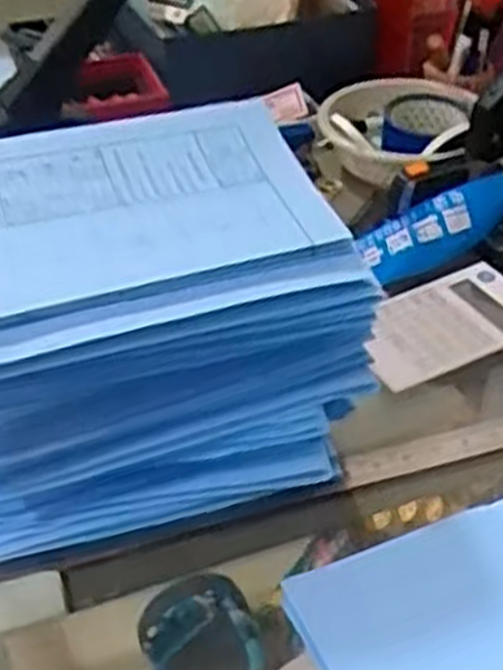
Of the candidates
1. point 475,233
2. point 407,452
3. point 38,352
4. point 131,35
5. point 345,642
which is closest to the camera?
point 38,352

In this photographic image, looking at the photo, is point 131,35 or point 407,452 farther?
point 131,35

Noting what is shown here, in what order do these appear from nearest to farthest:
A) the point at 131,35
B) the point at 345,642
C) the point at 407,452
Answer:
1. the point at 345,642
2. the point at 407,452
3. the point at 131,35

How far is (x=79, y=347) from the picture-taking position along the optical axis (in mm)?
597

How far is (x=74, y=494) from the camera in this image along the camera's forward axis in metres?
0.70

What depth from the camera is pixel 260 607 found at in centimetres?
169.5

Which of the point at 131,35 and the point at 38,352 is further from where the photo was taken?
the point at 131,35

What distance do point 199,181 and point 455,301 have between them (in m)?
0.33

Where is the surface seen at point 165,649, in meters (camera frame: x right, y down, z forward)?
(-0.137, 0.504, 1.556)

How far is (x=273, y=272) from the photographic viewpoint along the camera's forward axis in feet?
2.08

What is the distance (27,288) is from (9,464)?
5.05 inches

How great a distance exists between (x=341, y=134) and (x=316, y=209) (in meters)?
0.44

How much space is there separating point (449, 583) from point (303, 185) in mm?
292

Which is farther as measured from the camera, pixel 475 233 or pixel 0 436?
pixel 475 233

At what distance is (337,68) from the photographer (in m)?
1.24

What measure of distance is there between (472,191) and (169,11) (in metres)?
0.41

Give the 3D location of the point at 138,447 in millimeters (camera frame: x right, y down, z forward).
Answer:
(-79, 79, 685)

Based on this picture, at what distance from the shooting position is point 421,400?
0.86 meters

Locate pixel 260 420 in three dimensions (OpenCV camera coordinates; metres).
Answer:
(0.007, 0.062, 0.713)

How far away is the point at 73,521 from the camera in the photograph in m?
0.71

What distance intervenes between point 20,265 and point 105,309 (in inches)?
2.61

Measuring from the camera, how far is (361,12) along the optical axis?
3.909 ft

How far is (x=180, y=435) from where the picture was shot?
0.69m
